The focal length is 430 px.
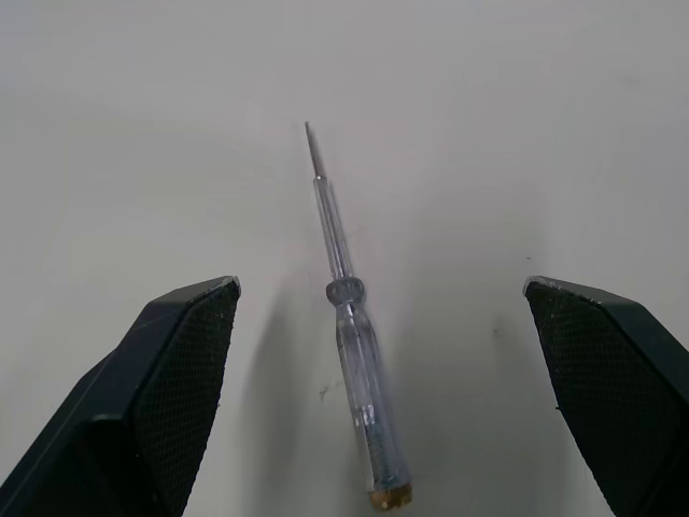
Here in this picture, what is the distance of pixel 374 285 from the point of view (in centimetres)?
14.1

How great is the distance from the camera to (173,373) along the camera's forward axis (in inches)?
2.55

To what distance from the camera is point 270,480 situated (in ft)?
0.38

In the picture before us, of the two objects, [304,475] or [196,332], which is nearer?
[196,332]

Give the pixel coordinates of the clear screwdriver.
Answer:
(351, 324)

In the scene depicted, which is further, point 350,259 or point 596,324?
point 350,259

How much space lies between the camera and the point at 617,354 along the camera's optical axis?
0.07m

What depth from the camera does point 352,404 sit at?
0.13m

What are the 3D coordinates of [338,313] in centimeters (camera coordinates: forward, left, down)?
(13.5, 0.2, 1.8)

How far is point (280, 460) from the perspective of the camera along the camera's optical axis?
0.12 m

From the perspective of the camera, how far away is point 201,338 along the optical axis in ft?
0.25

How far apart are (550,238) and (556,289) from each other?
0.08 meters

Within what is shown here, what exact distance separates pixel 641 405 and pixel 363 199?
10.6 cm

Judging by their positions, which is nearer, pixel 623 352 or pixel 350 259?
pixel 623 352

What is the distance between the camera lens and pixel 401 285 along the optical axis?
0.14 m

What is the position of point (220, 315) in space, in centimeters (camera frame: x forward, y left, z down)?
(8.9, 2.6, 1.2)

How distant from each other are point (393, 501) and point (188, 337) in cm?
7.7
